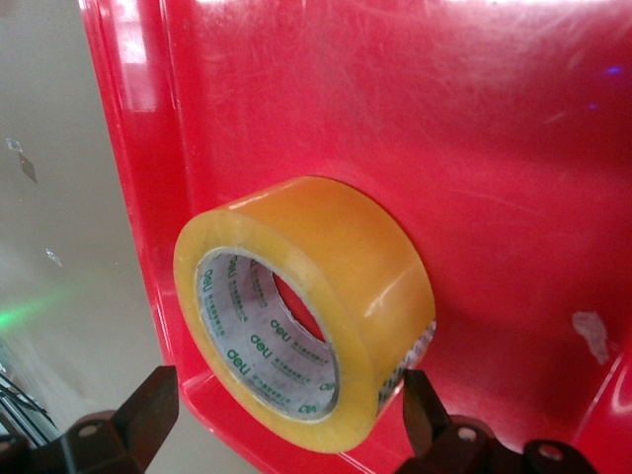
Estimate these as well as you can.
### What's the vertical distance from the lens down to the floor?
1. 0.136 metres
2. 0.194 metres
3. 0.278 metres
1

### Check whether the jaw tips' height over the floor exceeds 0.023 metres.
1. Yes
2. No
1

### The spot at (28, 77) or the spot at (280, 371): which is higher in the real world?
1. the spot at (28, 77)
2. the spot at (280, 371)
2

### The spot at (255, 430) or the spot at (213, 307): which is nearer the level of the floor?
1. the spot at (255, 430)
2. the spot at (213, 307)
1

